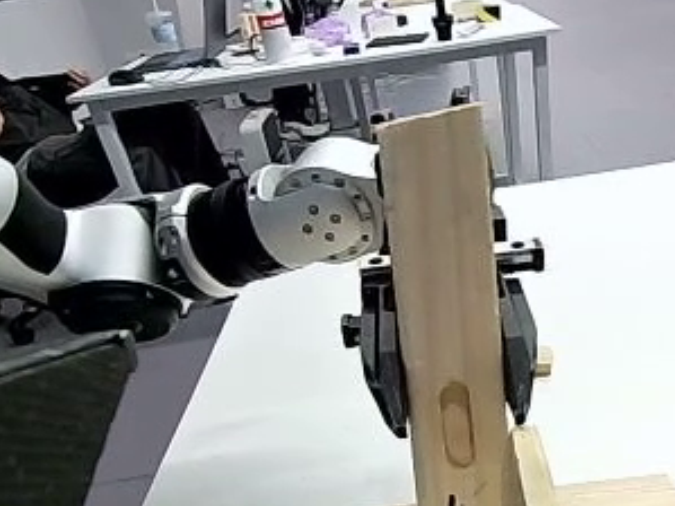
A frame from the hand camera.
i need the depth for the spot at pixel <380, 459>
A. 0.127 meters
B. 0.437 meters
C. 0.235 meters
B
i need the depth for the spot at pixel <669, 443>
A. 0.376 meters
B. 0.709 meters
A
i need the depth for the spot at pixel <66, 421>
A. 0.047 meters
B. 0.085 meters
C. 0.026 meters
B
